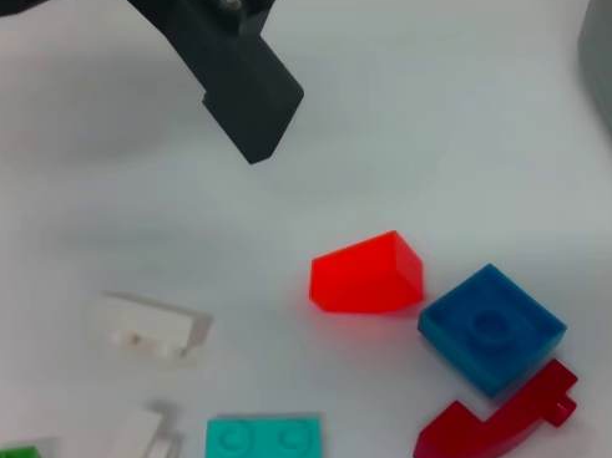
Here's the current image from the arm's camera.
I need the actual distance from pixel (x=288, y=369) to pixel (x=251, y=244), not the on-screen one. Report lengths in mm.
around 52 millimeters
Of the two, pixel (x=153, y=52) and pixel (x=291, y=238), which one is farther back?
pixel (x=153, y=52)
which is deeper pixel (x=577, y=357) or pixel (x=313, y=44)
pixel (x=313, y=44)
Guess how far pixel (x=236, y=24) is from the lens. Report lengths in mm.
around 167 millimeters
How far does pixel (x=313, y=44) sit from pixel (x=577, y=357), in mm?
around 180 millimeters
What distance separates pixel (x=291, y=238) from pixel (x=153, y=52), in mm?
around 120 millimeters
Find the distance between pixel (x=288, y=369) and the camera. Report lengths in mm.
around 233 millimeters
